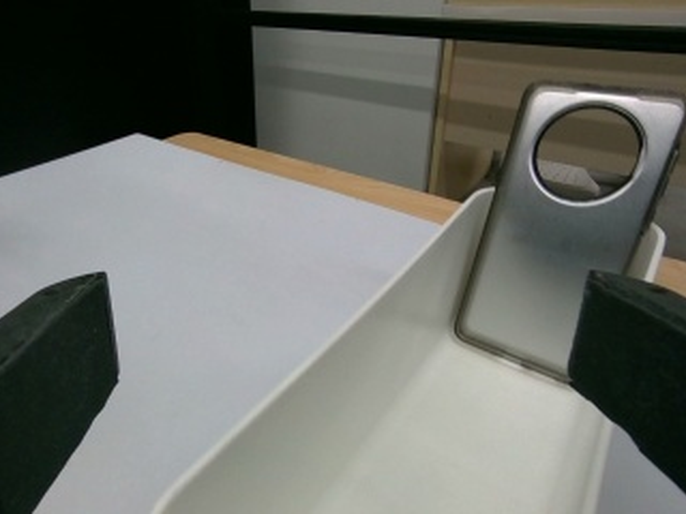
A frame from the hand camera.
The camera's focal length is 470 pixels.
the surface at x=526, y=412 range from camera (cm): 27
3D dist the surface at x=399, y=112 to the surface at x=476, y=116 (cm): 25
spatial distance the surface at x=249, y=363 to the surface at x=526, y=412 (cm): 17
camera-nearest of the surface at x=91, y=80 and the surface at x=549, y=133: surface at x=91, y=80
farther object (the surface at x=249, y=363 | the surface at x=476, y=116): surface at x=476, y=116
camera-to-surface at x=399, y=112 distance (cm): 158
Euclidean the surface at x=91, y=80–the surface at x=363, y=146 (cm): 92
